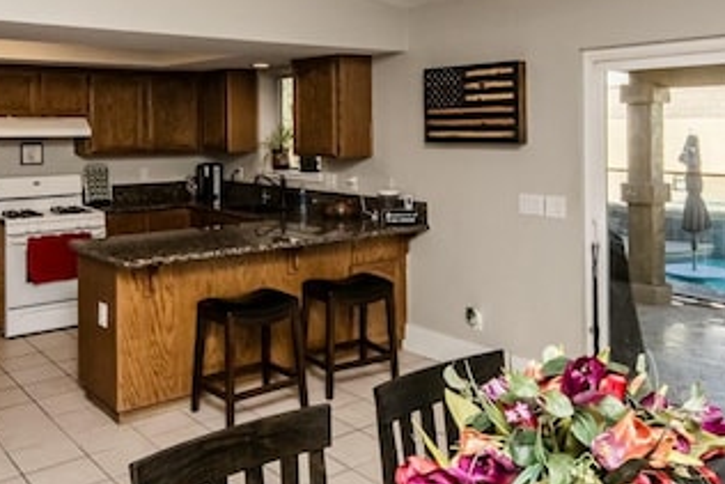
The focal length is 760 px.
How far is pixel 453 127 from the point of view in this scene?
4760 millimetres

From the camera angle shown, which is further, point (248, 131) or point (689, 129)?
point (248, 131)

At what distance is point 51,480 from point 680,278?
10.4ft

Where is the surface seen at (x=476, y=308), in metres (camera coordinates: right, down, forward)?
(0.71, 0.41, 4.86)

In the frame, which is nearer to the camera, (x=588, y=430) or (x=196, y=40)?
(x=588, y=430)

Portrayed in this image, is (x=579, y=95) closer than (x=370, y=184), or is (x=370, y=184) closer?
(x=579, y=95)

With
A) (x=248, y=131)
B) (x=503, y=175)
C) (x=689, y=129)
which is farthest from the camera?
(x=248, y=131)

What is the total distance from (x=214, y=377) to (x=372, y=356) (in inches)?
45.7

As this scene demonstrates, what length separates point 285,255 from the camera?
4737mm

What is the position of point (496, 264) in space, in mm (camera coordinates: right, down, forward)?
(809, 134, 4682)

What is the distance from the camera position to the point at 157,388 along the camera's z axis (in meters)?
4.19

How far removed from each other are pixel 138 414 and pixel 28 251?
6.69 feet

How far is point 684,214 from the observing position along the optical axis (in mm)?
3850

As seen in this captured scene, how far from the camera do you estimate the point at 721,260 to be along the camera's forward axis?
3.73 metres

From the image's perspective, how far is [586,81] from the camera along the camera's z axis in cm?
408

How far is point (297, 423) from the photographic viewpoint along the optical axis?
1724 mm

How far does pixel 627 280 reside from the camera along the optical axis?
414 cm

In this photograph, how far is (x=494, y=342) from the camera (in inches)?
187

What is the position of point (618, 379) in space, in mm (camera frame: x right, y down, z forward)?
(428, 229, 1315)

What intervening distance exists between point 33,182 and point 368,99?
297 centimetres

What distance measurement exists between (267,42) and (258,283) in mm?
1439

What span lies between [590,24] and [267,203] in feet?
11.3

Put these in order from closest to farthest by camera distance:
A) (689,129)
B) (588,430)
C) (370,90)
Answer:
1. (588,430)
2. (689,129)
3. (370,90)
